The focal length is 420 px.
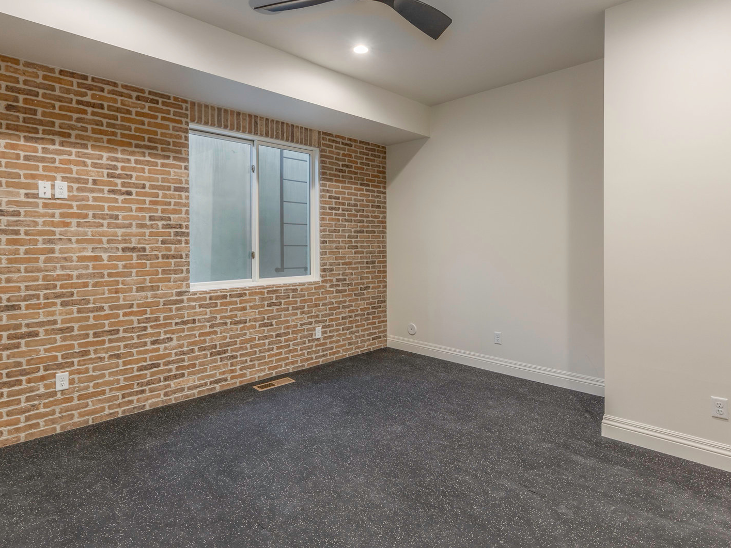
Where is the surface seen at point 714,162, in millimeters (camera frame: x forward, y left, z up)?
(2465, -2009, 645)

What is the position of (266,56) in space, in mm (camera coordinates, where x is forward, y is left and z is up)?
(3184, 779, 1708)

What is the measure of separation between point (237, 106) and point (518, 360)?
355 centimetres

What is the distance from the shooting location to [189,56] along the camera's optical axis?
9.03 ft

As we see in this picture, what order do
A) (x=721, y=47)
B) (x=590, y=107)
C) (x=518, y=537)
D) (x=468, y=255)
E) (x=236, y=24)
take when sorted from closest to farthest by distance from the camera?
(x=518, y=537) → (x=721, y=47) → (x=236, y=24) → (x=590, y=107) → (x=468, y=255)

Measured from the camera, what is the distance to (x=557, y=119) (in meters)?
3.78

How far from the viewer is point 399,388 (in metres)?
3.79

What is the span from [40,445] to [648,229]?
4085mm

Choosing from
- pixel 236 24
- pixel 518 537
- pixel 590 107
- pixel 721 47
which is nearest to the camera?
pixel 518 537

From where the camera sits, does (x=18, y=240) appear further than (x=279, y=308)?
No

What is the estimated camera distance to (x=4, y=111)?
2.50m

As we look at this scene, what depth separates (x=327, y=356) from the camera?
459 cm

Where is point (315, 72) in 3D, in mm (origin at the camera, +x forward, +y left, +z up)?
(3542, 436, 1754)

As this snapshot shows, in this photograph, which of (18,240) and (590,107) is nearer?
(18,240)

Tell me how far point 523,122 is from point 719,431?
283cm

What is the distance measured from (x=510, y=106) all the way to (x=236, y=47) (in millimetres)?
2604

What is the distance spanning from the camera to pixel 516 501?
7.06 feet

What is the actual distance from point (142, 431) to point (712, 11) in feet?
14.5

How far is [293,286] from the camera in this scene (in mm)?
4216

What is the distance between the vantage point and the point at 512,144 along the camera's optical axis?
409 cm

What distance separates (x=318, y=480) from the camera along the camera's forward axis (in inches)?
90.8

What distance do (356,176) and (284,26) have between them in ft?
6.87

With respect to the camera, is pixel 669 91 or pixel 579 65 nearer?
pixel 669 91
